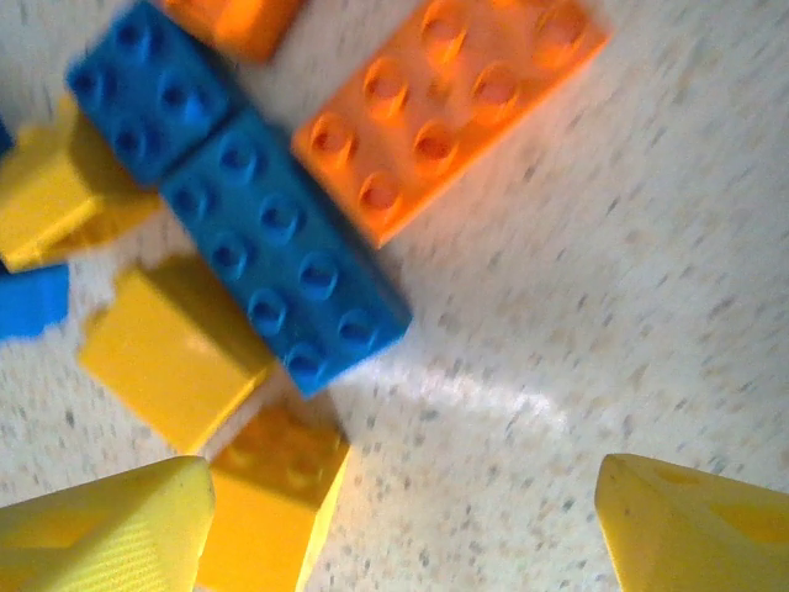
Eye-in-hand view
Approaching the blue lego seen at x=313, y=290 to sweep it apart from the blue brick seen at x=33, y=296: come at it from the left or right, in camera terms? left
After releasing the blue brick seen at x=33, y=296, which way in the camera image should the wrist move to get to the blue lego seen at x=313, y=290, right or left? right
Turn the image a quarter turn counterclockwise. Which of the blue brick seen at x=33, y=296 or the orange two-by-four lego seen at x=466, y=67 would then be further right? the blue brick
